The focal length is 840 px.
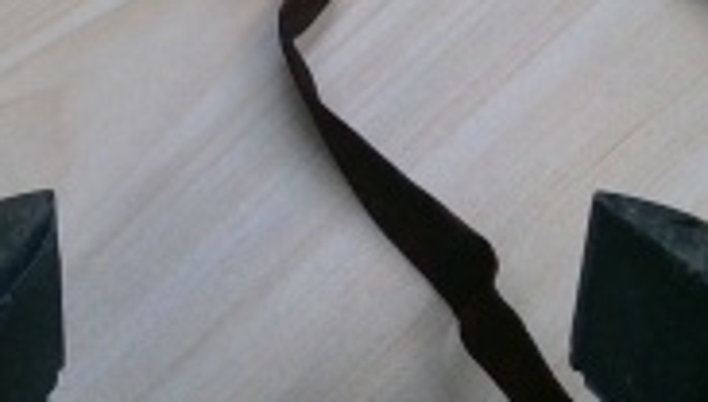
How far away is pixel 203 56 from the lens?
0.176 m

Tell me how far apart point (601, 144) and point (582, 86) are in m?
0.014

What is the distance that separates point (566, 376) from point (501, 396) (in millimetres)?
12

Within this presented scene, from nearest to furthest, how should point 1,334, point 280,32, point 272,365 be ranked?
1. point 1,334
2. point 272,365
3. point 280,32

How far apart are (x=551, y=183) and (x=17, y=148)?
106 millimetres

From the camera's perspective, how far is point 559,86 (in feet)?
0.583

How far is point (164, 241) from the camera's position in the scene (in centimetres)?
15.6

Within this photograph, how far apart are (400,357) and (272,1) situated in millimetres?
83

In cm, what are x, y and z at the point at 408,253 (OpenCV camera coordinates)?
(0.9, 1.0, 15.8)

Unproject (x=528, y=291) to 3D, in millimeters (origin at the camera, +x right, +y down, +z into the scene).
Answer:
(31, 16, 157)

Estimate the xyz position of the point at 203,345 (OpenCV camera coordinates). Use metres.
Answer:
(-0.027, 0.026, 0.147)

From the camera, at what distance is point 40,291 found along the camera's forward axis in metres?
0.085

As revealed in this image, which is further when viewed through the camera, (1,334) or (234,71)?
(234,71)

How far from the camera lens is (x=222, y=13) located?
0.181m

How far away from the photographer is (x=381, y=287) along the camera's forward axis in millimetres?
155

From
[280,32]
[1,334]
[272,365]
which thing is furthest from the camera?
[280,32]

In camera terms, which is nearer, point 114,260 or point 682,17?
point 114,260

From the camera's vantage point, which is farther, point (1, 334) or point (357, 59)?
point (357, 59)

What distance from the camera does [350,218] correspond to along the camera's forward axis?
0.528ft

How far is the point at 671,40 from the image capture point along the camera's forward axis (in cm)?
18.5

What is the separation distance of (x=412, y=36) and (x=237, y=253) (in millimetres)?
61

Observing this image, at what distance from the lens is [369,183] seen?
0.162m

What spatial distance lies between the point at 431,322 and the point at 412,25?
67 mm
